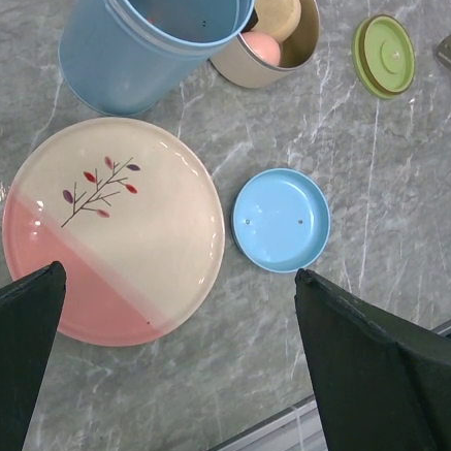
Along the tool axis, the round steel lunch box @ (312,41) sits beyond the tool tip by 346mm.
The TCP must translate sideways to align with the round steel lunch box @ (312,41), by 127mm to the right.
